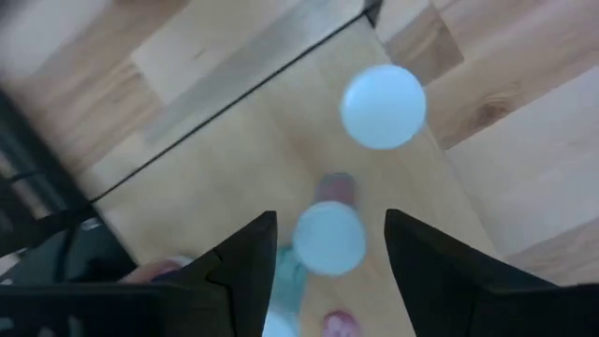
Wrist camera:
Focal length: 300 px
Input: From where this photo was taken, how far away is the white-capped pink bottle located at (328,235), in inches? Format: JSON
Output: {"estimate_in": 4.3}
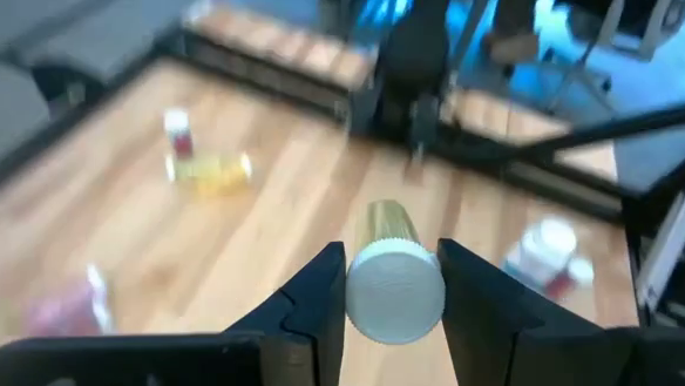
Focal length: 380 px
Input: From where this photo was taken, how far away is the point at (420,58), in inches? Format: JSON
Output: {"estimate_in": 17.0}
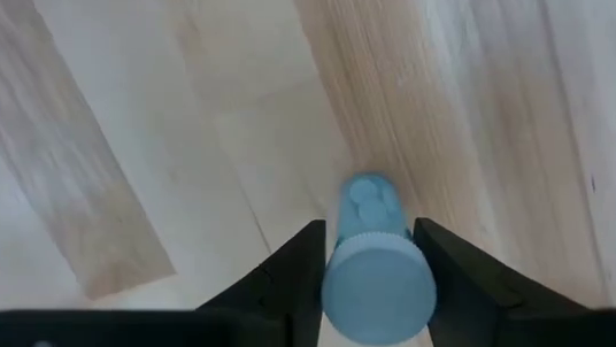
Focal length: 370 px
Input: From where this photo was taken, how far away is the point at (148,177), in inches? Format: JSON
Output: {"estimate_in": 5.9}
